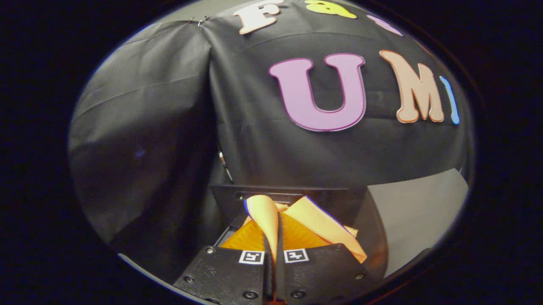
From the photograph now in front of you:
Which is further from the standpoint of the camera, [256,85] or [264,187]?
[256,85]

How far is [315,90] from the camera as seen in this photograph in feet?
1.21

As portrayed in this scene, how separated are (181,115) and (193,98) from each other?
7.2 cm

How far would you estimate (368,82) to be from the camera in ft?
0.93

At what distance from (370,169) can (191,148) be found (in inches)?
23.41

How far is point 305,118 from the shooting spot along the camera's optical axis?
1.399 feet

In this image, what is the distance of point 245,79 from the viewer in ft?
1.30

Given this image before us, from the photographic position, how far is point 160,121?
9.81 inches

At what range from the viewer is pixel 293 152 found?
19.36 inches

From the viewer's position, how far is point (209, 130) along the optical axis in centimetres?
40.3

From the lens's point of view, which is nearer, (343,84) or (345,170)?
(343,84)

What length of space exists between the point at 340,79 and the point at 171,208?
657mm

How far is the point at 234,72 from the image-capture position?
378mm

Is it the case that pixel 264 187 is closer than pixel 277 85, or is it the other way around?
pixel 264 187

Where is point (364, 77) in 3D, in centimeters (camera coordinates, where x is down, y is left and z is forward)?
(-27.6, -26.7, 28.0)

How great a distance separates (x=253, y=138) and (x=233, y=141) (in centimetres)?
7.0

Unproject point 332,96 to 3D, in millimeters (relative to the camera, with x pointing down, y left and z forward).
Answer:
(-216, -176, 360)
